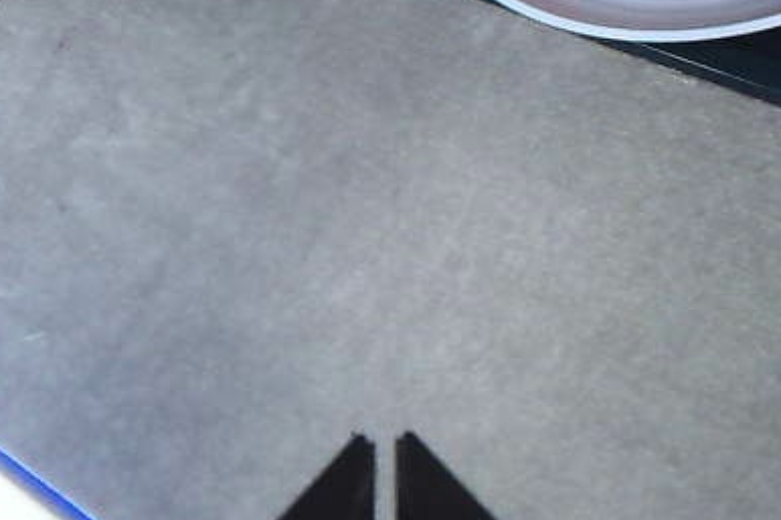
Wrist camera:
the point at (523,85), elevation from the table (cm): 0.0
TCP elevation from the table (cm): 16.4
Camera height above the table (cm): 28.3
